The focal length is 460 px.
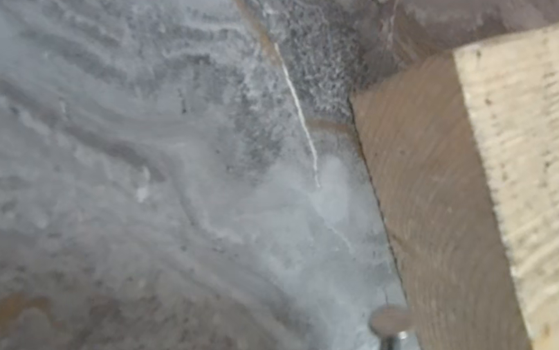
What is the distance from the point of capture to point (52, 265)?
0.09 m

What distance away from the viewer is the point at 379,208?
12.1cm

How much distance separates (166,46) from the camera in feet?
0.34

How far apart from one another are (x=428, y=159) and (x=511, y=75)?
25mm

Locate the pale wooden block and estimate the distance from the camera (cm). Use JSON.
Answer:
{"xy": [558, 191], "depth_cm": 9.4}

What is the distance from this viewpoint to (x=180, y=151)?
0.10 meters

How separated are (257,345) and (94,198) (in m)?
0.04

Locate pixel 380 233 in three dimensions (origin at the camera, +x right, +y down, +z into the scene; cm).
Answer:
(2.8, 1.5, 12.1)

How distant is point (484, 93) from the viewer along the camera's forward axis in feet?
0.29

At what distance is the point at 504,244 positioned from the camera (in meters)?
0.09

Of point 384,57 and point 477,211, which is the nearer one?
point 477,211

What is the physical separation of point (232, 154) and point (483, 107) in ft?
0.18

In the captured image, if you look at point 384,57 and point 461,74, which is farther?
point 384,57

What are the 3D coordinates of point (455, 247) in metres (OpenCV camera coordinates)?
(0.040, 0.015, 0.100)

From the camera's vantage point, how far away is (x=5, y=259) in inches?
3.57

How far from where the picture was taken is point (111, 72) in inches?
3.92

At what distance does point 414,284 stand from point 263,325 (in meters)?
0.04

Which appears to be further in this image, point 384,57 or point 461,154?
point 384,57
